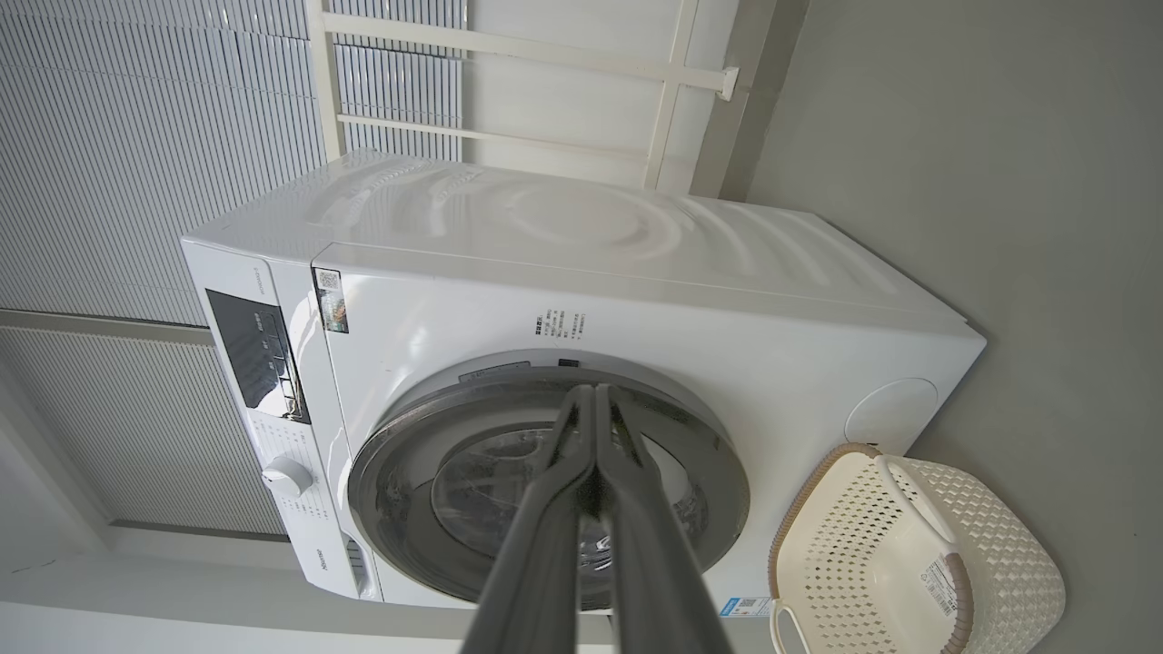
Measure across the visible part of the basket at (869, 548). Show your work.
Physical span ~ 30.0 cm
Edges: (771, 548), (1043, 548)
Apparent span = 1043 - 771 = 272 px
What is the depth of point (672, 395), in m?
0.45
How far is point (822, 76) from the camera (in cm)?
85.8
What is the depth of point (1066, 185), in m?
0.42
